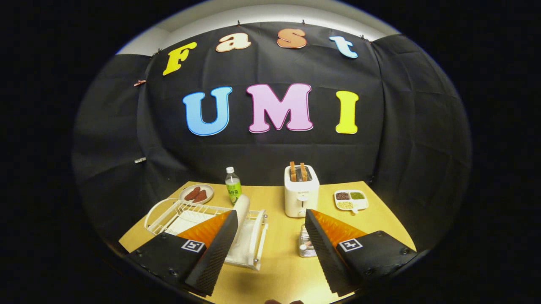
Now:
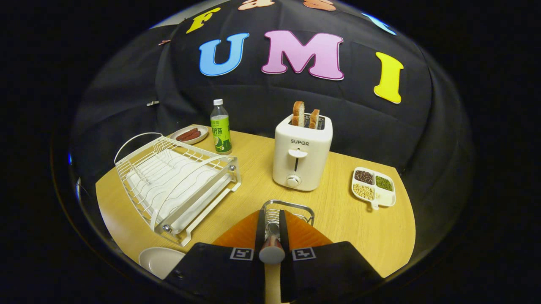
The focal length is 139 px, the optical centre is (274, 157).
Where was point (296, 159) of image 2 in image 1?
[302, 201]
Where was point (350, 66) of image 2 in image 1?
[316, 114]
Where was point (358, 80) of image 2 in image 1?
[323, 124]
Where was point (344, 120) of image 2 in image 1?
[317, 159]
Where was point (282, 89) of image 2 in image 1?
[268, 145]
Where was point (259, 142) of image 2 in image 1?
[261, 190]
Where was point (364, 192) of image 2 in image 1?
[345, 205]
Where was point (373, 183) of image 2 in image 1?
[350, 198]
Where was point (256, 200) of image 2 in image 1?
[284, 230]
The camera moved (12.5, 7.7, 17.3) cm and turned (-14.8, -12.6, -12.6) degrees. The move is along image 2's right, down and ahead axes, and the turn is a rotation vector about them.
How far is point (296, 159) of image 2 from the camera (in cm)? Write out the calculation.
Same point in image 1: (302, 201)
Lens distortion: too large to triangulate
Estimated depth ≈ 27.1 cm
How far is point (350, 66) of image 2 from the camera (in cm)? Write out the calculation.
Same point in image 1: (316, 114)
Lens distortion: too large to triangulate
Estimated depth ≈ 38.0 cm
